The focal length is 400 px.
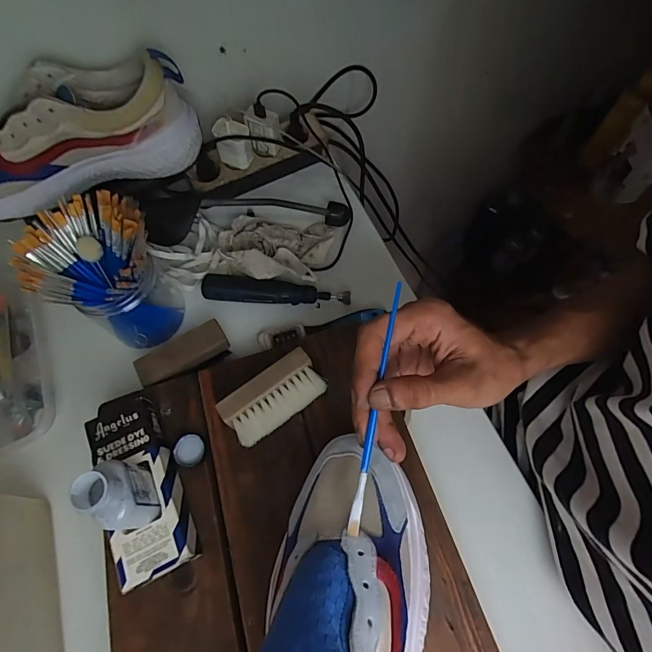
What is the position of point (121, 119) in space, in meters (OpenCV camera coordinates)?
(-0.211, -0.212, 0.411)

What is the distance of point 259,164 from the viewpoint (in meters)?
0.537

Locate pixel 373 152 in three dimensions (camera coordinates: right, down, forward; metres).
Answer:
(0.101, -0.369, 0.850)

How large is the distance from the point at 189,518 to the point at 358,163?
52.7cm

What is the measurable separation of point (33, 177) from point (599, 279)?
4.100 feet

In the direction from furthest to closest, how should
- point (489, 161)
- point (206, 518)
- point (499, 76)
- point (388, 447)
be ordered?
point (489, 161) → point (499, 76) → point (206, 518) → point (388, 447)

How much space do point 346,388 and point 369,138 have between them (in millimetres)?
615

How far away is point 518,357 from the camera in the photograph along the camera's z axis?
0.278 metres

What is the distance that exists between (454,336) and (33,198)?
18.49 inches

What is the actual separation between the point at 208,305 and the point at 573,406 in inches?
15.37

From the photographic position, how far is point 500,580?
38.1cm

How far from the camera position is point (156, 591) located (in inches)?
12.70

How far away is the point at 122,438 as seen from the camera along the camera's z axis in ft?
1.131

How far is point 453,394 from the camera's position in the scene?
24.5 cm

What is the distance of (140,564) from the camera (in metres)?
0.304

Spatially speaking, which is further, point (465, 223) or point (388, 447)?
point (465, 223)

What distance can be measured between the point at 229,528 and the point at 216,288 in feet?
0.840

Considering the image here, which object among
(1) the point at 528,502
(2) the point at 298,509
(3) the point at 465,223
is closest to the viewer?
(2) the point at 298,509

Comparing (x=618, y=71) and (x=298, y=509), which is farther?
(x=618, y=71)

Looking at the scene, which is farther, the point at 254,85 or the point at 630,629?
the point at 254,85

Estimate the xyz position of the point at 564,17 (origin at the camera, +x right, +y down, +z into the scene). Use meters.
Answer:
(0.413, -0.534, 0.691)

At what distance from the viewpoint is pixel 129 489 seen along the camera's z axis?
28.7cm

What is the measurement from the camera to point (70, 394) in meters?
0.439
